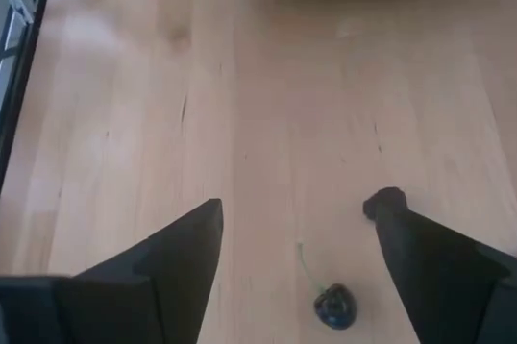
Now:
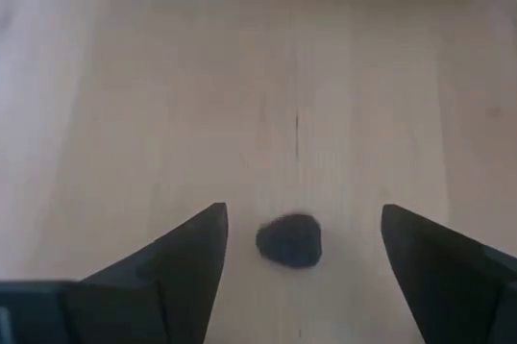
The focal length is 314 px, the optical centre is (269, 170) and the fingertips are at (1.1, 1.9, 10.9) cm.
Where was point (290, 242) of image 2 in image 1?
[387, 205]
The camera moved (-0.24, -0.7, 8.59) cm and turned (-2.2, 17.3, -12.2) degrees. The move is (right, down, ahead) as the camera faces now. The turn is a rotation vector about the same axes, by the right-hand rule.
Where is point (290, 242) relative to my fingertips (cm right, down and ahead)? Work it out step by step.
Match in image 1: (387, 205)
Lens distortion: small
With the camera's turn undone = (387, 205) rotated by (2.2, -17.3, 12.2) degrees = (279, 204)
Disparity in y = 204 − 242 = -38 px
Pixels from centre = 204 − 170 = 34 px
Depth = (focal length × move down − pixels from centre × move ahead) ÷ disparity = (314 × (-0.7) − 34 × 8.59) ÷ (-38) = (-219.8 − 292.06) ÷ (-38) = -511.86 ÷ (-38) = 13.5 cm
Right of the camera = (x − centre x) × depth ÷ focal length = (290 − 269) × 13.5 ÷ 314 = 0.9 cm
Down from the camera = (y − centre y) × depth ÷ focal length = (242 − 170) × 13.5 ÷ 314 = 3.1 cm
Offset = (right, down, depth) − fingertips = (0.9, 3.1, 13.5) − (1.1, 1.9, 10.9) = (-0.2, 1.2, 2.6) cm
Is that point where the fingertips would close? no
